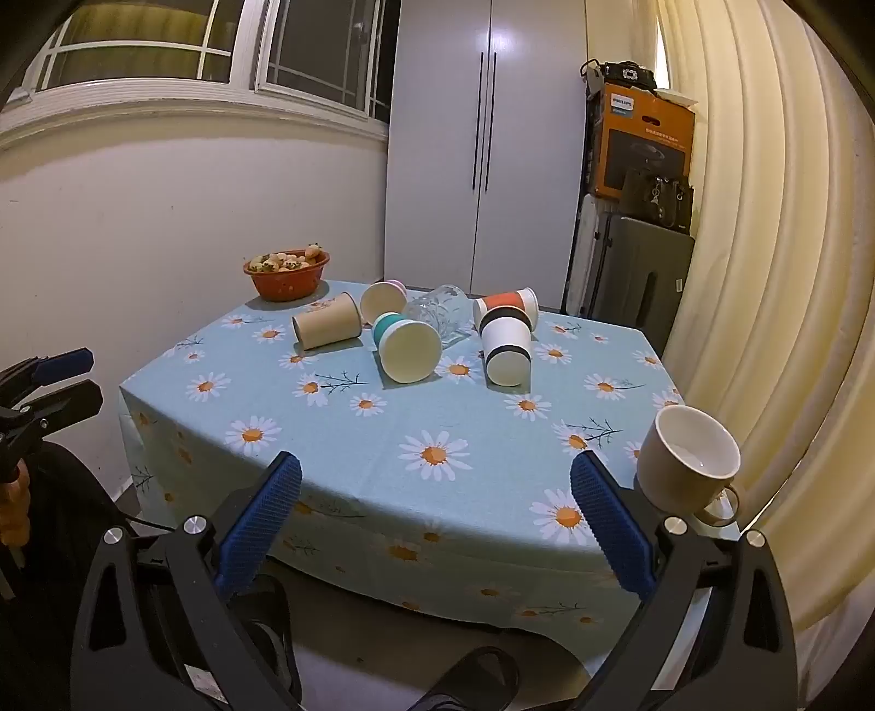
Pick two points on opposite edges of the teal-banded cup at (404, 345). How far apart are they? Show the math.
True size ≈ 7.5 cm
Edges: (378, 353), (439, 335)
Apparent size = √((439 − 378)² + (353 − 335)²) = 64 px
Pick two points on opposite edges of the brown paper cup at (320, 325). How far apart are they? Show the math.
True size ≈ 9.2 cm
Edges: (296, 335), (358, 311)
Apparent size = √((358 − 296)² + (335 − 311)²) = 66 px
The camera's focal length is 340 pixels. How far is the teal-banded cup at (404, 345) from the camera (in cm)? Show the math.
Distance from the camera = focal length × true size / apparent size = 340 × 7.5 / 64 = 39.8 cm
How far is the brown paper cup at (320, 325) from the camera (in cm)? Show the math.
Distance from the camera = focal length × true size / apparent size = 340 × 9.2 / 66 = 47.4 cm
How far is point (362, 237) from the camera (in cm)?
162.2
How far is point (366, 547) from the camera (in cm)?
28.8
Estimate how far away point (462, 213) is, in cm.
161.5
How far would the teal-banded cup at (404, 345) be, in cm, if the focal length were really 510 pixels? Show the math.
Distance from the camera = focal length × true size / apparent size = 510 × 7.5 / 64 = 59.8 cm
